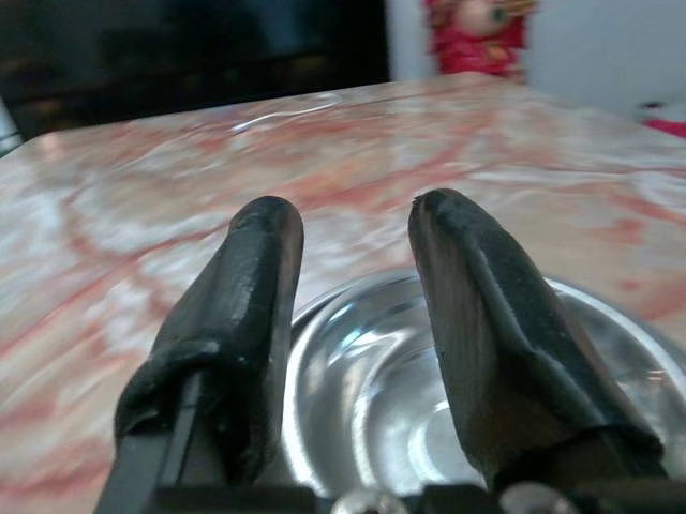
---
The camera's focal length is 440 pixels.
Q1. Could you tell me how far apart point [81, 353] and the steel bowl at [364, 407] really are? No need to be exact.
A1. Roughly 183 mm in a straight line.

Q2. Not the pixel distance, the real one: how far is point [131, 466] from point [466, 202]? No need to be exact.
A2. I'd say 73 mm.

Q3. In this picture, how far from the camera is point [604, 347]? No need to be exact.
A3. Its depth is about 180 mm.

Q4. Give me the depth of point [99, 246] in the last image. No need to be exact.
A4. Close to 378 mm.

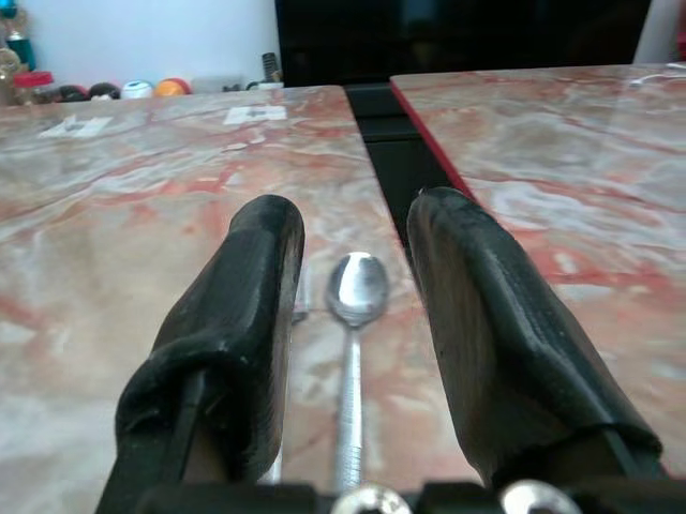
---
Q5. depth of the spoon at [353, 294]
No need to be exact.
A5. It's roughly 286 mm from the lens.

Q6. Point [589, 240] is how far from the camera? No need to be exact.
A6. Close to 319 mm.

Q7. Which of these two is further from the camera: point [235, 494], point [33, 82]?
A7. Point [33, 82], I'd say.

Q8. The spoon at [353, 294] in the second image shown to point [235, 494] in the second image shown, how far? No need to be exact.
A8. 236 mm

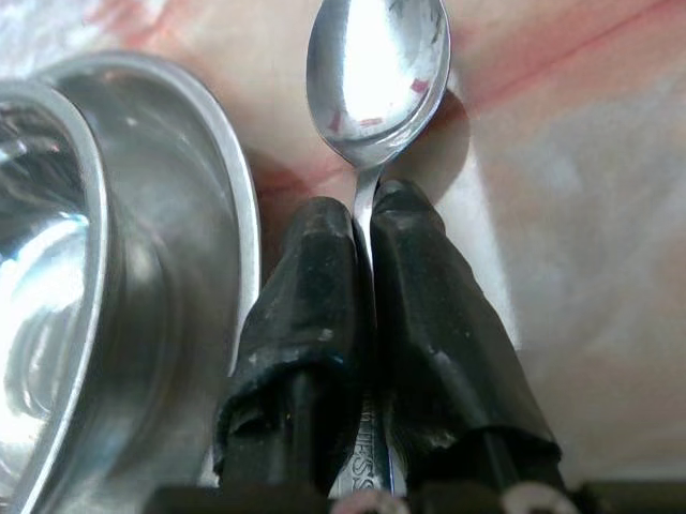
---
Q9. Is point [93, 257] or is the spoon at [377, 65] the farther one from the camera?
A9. The spoon at [377, 65] is more distant.

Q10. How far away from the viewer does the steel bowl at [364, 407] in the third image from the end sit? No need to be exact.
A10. 182 mm or so.

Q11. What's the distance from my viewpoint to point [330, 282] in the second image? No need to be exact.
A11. Roughly 299 mm.

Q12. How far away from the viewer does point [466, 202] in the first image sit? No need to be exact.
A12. Roughly 87 mm from the viewpoint.

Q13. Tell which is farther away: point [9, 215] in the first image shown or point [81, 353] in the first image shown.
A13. Point [9, 215] in the first image shown is farther.

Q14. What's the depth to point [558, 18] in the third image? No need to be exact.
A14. About 99 mm.

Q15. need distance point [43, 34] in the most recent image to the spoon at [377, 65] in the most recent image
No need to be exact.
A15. Looks like 215 mm.

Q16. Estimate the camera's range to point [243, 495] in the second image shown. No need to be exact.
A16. The camera is 50 mm from point [243, 495] in the second image shown.

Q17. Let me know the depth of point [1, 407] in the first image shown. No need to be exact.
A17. Around 229 mm.

